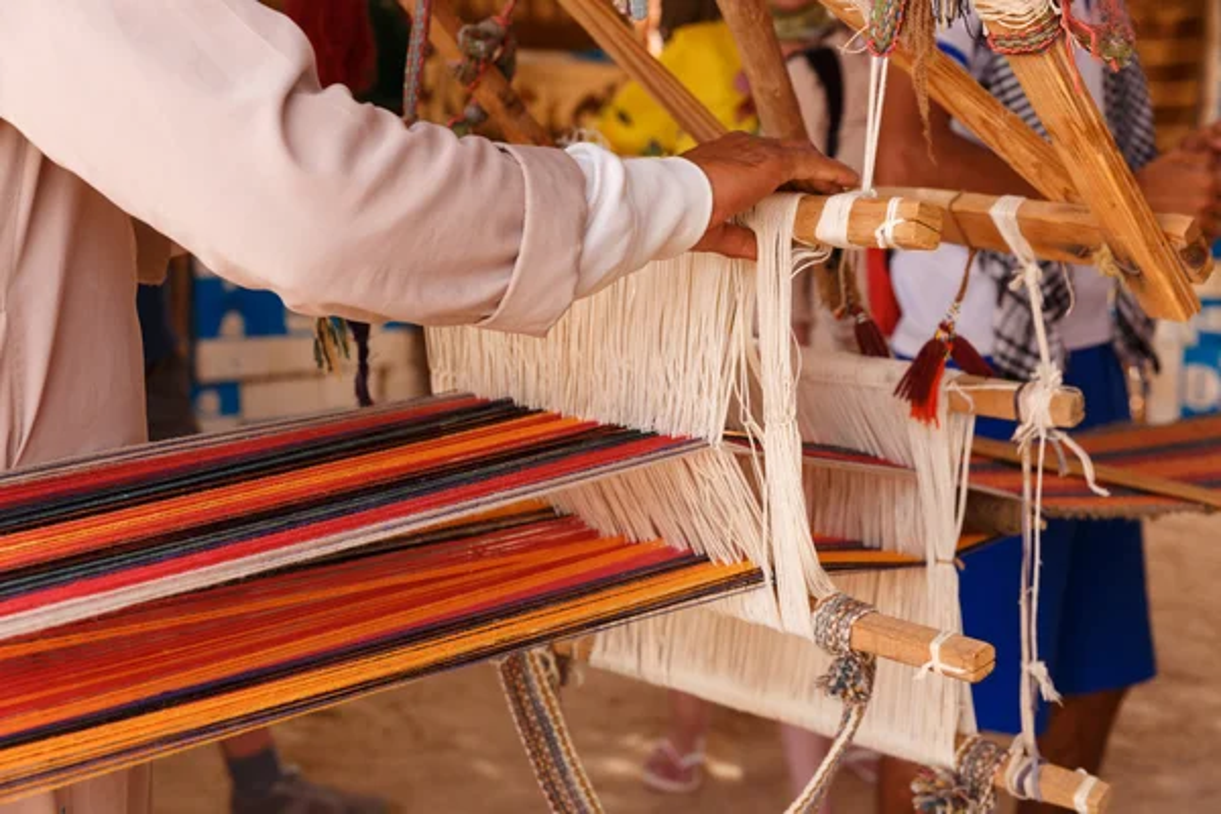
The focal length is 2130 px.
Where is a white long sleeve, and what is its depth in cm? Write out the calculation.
Position in the image: (637, 212)
Edge pixels: (576, 283), (694, 165)
Apparent size = sqrt((694 - 576)^2 + (283 - 165)^2) = 167 px
Actual size ≈ 9.9 cm
Distance from the camera = focal length * actual size / apparent size = 2130 * 9.9 / 167 = 126.3 cm
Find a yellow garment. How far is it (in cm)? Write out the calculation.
Position in the image: (699, 76)
Edge pixels: (611, 147), (737, 53)
Apparent size = sqrt((737 - 611)^2 + (147 - 53)^2) = 157 px
Actual size ≈ 19.8 cm
Distance from the camera = focal length * actual size / apparent size = 2130 * 19.8 / 157 = 268.6 cm
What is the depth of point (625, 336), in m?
1.461
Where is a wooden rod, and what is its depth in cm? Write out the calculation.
Position in the image: (886, 646)
Edge pixels: (560, 642), (996, 654)
Apparent size = sqrt((996 - 560)^2 + (654 - 642)^2) = 436 px
Actual size ≈ 28.0 cm
Distance from the camera = focal length * actual size / apparent size = 2130 * 28.0 / 436 = 136.8 cm
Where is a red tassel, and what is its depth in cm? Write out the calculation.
Position in the image: (926, 379)
Edge pixels: (914, 418), (939, 330)
Apparent size = sqrt((939 - 914)^2 + (418 - 330)^2) = 91 px
Actual size ≈ 6.6 cm
Distance from the camera = focal length * actual size / apparent size = 2130 * 6.6 / 91 = 154.5 cm
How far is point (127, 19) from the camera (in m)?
1.130
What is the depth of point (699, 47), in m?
2.664
